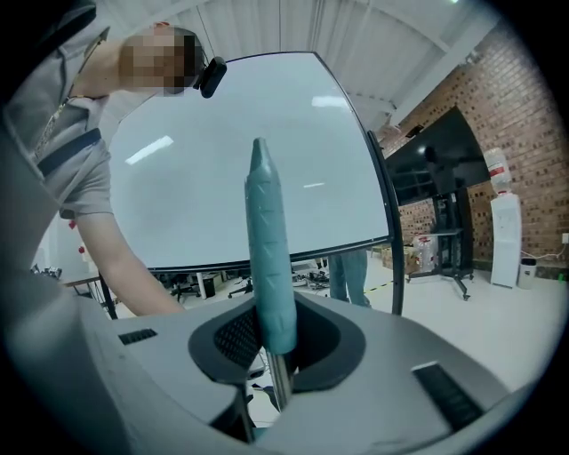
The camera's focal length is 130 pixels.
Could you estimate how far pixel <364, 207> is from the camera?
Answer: That's 31.0 centimetres.
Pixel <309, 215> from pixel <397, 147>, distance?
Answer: Best guess: 279.3 centimetres.
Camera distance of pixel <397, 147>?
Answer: Depth: 173.7 centimetres.
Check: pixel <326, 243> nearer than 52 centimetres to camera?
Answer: Yep.
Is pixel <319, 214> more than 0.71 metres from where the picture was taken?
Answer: Nope.
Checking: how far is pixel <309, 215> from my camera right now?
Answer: It's about 30.9 centimetres away.
